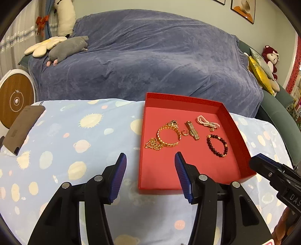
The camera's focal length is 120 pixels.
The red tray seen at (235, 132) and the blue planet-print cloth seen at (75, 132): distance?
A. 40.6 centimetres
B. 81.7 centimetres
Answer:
A. 40.6 centimetres
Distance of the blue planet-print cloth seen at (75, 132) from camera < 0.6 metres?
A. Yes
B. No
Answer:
A. Yes
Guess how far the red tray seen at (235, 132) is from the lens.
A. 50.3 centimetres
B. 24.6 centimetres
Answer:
B. 24.6 centimetres
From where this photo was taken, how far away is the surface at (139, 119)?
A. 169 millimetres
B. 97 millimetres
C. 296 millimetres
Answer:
C. 296 millimetres
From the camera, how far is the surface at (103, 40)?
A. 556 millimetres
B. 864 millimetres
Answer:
B. 864 millimetres
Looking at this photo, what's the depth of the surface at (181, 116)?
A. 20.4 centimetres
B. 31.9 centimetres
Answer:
B. 31.9 centimetres
